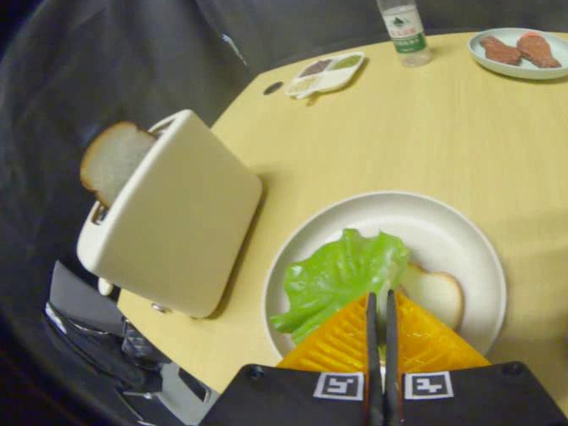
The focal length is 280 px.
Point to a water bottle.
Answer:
(402, 18)

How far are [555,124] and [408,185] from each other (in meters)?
0.216

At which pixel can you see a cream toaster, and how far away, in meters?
(176, 219), 0.281 meters

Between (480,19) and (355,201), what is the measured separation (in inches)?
27.02

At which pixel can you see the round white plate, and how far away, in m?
(469, 248), 0.188 m

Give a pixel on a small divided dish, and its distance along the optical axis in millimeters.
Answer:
(327,73), 513 millimeters

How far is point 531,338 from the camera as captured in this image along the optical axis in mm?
129

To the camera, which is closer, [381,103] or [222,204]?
[222,204]

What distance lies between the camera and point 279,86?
636mm

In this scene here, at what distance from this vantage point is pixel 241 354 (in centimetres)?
27.5

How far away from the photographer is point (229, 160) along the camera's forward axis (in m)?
0.343

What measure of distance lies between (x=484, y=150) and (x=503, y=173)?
4.4 cm

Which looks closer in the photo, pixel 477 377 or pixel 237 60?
pixel 477 377

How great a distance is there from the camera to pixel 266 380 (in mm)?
72

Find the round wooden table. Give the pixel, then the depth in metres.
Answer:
(516, 147), 0.217 metres

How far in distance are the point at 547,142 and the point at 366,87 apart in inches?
13.19

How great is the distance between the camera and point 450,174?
0.251 m

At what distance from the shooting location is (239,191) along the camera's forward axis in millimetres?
354

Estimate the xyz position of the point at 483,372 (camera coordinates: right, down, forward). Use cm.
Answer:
(5.1, 5.8, 5.4)

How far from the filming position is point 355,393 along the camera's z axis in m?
0.061

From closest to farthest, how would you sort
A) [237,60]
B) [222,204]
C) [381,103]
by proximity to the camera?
[222,204], [381,103], [237,60]

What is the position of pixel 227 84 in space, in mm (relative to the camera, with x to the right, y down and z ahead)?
(-231, -486, 862)

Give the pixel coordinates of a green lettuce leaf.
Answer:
(337, 276)
